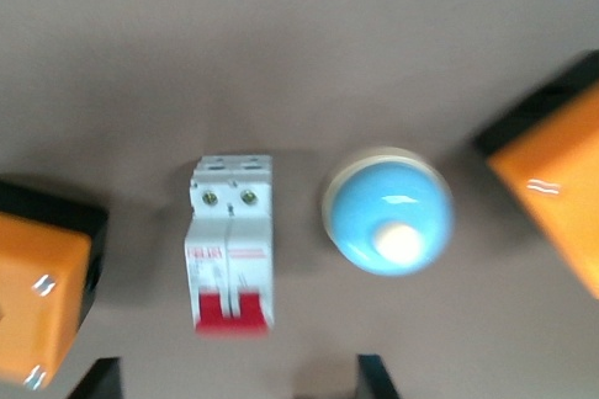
Question: How long is the breaker in actual size?
[A] 394 millimetres
[B] 88 millimetres
[C] 239 millimetres
[D] 145 millimetres
Answer: [B] 88 millimetres

Question: Please work out how wide the blue-domed button is.
[A] 63 millimetres
[B] 134 millimetres
[C] 613 millimetres
[D] 287 millimetres
Answer: [A] 63 millimetres

Question: camera to the breaker distance pls
[A] 201 millimetres
[B] 335 millimetres
Answer: [A] 201 millimetres

Question: Judging by the image, how wide do you think the breaker is?
[A] 64 millimetres
[B] 37 millimetres
Answer: [B] 37 millimetres

Question: Depth estimate for the blue-domed button, please.
[A] 450 millimetres
[B] 220 millimetres
Answer: [B] 220 millimetres

